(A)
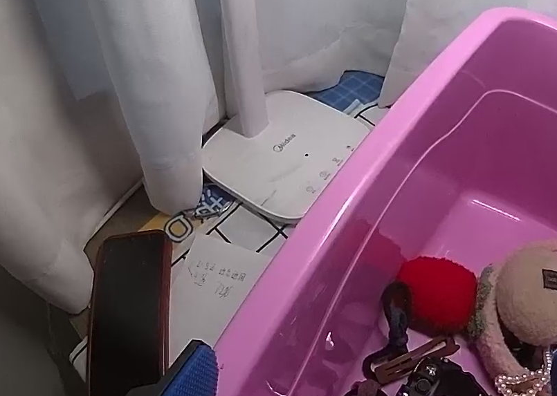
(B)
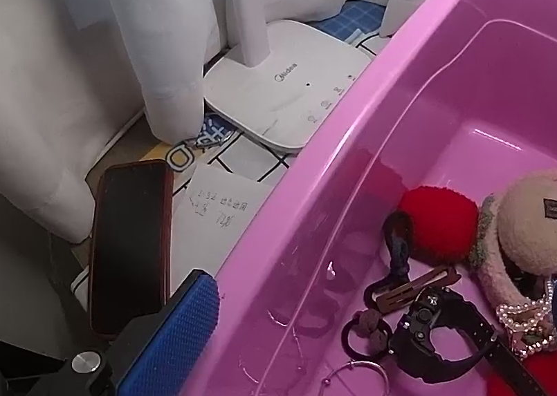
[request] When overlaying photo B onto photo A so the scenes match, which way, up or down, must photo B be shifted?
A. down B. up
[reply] A. down
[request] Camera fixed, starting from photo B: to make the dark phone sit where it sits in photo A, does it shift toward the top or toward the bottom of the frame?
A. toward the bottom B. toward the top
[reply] A. toward the bottom
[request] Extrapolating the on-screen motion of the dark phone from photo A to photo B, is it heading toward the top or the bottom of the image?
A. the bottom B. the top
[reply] B. the top
